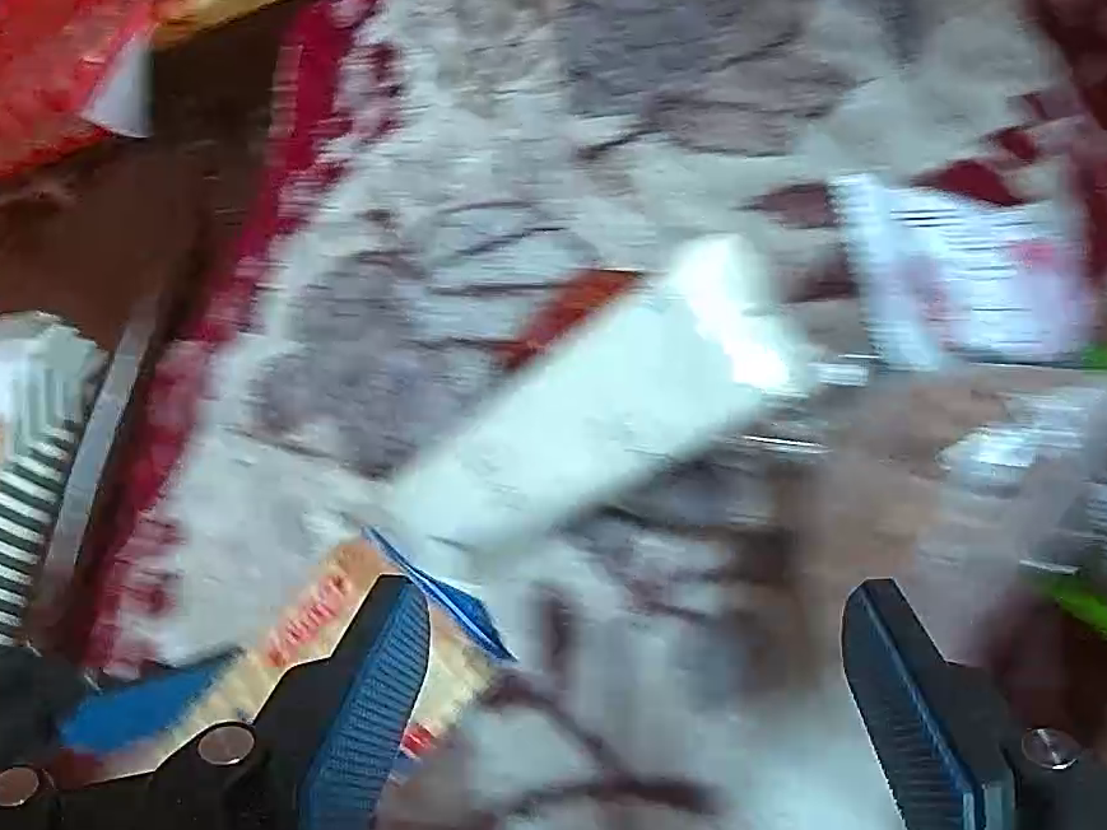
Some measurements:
> Would a coin placed midway between the white packet located at (x=607, y=397) and the cracker packet located at (x=301, y=626) be on the left of the cracker packet located at (x=301, y=626) in the photo?
No
> If the photo were flipped upside down, which of the white packet located at (x=607, y=397) or the cracker packet located at (x=301, y=626) would end up nearer the bottom edge?
The white packet
> Should a gripper that must stay clear of the cracker packet located at (x=301, y=626) avoid moving right from the white packet located at (x=607, y=397), as seen by the camera?
No
> If the picture loses rows of pixels from its bottom, does the cracker packet located at (x=301, y=626) outlast the white packet located at (x=607, y=397)?
No
